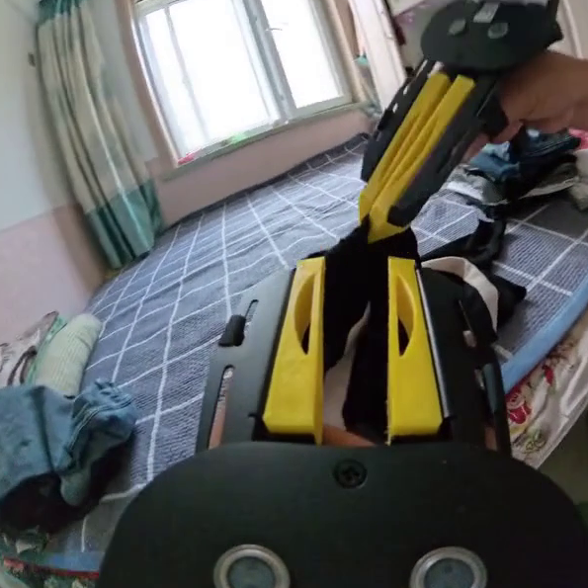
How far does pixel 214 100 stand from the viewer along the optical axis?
1973 millimetres

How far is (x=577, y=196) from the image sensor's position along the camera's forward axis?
44.3cm

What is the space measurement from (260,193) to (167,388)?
65.08 inches

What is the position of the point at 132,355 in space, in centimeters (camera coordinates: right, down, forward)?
(-46.7, 18.1, 74.4)

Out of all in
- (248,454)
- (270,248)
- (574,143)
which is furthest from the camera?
(270,248)

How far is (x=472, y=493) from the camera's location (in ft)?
0.133

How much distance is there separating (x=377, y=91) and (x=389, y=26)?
0.581 m

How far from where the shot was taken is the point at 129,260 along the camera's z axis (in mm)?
1780

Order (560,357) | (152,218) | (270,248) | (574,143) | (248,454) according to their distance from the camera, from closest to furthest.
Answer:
(248,454) < (560,357) < (574,143) < (270,248) < (152,218)

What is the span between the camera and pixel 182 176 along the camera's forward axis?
6.303ft

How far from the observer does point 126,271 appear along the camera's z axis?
1657 millimetres

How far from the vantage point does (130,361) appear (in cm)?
72.0

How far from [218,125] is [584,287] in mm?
2541

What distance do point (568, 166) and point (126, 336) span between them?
1.440 meters

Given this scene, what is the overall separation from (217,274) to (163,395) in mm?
502

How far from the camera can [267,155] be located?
2.007 meters

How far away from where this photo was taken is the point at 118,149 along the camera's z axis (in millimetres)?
1593

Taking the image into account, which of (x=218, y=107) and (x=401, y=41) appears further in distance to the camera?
(x=218, y=107)

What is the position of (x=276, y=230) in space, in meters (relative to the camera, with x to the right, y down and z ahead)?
(-0.076, -0.250, 1.108)

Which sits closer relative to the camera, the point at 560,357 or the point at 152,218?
the point at 560,357

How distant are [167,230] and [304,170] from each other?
3.784 ft

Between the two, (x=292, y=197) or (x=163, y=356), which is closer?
(x=163, y=356)

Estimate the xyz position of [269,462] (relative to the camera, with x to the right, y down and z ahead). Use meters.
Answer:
(-0.007, 0.036, 0.055)
